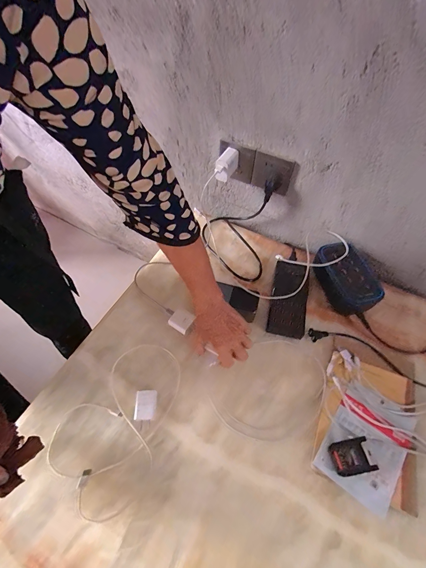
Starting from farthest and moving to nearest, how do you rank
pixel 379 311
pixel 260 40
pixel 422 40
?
pixel 379 311, pixel 260 40, pixel 422 40

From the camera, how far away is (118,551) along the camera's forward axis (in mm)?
390

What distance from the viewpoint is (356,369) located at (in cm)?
52.4

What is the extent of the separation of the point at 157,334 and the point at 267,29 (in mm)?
554

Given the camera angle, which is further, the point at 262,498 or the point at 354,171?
the point at 354,171

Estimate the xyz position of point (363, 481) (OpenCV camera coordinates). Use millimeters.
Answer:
(233, 306, 431)

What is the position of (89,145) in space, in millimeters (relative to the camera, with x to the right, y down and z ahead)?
(-109, -122, 245)

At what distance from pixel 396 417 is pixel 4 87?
65.3 centimetres

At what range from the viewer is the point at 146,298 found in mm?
599

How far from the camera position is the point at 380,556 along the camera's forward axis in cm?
39.2

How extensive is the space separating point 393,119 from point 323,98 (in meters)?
0.116

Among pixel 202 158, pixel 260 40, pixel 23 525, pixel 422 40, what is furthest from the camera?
pixel 202 158

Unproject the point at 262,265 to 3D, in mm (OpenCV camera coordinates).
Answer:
(116, -44, 657)

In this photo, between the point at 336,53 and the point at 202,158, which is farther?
the point at 202,158

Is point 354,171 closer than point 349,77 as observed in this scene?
No

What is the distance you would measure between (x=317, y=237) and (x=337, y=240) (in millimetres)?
45

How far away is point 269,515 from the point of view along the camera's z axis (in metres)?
0.415

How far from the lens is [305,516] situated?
415mm

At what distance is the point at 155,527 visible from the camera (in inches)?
16.04

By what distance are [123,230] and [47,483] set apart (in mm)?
925

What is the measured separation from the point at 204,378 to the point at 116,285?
3.097 ft

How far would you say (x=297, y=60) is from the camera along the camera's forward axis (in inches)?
17.63

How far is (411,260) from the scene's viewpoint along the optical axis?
1.944 ft
